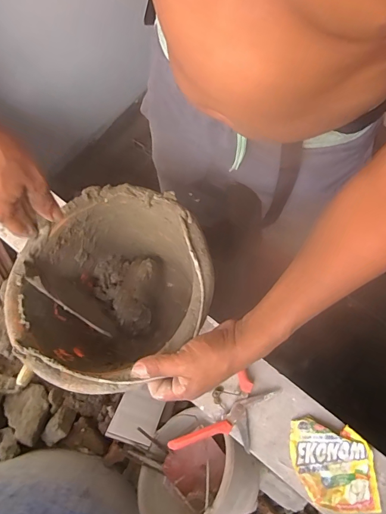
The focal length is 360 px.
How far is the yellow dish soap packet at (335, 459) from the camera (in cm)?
52.7
